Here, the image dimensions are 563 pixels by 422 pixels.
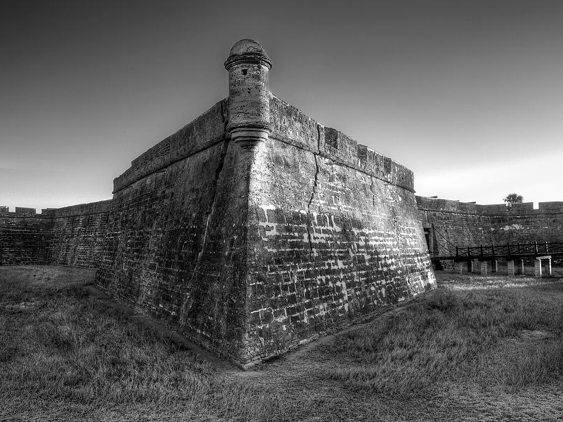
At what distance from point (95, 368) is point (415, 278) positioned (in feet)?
34.0

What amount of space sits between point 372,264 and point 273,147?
4638mm

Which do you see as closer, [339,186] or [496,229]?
[339,186]

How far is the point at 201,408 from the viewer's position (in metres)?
4.07

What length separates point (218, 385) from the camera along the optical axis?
4604 mm

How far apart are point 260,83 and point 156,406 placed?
18.6 ft

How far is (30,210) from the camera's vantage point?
950 inches

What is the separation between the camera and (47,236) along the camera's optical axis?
24.6 metres

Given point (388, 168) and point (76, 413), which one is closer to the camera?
point (76, 413)

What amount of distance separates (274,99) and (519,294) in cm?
989

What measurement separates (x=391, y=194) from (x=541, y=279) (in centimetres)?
913

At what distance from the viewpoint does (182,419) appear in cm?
382

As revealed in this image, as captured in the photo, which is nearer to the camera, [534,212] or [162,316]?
[162,316]

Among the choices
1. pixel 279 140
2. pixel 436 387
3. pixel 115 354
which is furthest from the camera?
pixel 279 140

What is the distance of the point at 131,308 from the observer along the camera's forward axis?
31.6 feet

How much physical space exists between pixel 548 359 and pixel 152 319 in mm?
7842

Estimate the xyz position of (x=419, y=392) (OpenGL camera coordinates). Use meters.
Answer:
(1.80, -2.38, -4.57)

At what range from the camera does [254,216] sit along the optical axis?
644 centimetres

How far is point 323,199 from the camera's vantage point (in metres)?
8.59

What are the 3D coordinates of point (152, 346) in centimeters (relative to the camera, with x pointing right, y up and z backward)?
(-225, -236, -592)

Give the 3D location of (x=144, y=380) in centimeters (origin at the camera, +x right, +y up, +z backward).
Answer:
(-186, -231, -461)

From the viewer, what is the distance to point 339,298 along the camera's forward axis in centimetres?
795

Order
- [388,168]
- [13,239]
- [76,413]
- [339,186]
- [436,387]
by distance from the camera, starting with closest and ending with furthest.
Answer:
[76,413] < [436,387] < [339,186] < [388,168] < [13,239]
